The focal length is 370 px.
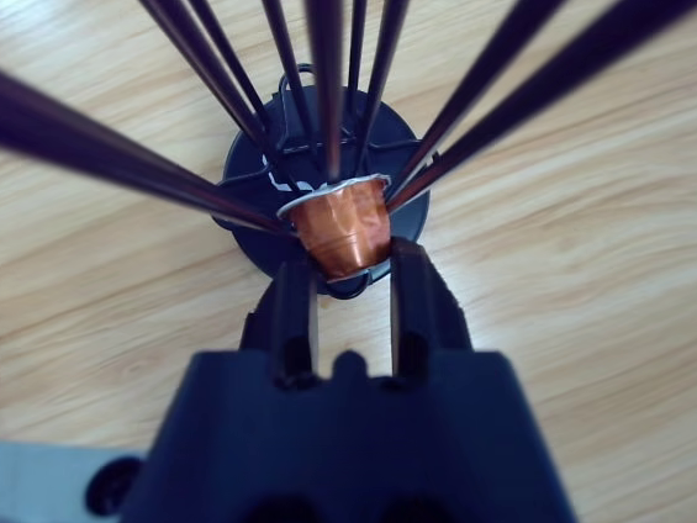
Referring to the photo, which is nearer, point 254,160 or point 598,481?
point 254,160

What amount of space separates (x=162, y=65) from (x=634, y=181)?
26.8 centimetres

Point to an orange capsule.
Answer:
(339, 227)

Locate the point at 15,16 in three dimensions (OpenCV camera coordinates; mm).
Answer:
(-184, -135, 194)

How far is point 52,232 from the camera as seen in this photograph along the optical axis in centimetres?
20.1

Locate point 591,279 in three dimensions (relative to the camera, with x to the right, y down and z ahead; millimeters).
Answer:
(138, 10, 208)

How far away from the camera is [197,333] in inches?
8.09

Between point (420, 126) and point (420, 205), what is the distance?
0.146 feet

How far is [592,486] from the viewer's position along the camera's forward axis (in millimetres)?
214

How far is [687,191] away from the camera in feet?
0.678

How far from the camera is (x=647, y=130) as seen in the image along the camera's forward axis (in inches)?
8.05

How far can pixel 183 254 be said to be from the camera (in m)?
0.203

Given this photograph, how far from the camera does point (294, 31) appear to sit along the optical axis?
0.646 ft

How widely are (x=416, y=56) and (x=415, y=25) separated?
16 mm

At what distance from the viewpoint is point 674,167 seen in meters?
0.206

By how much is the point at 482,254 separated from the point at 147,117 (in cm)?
19.9
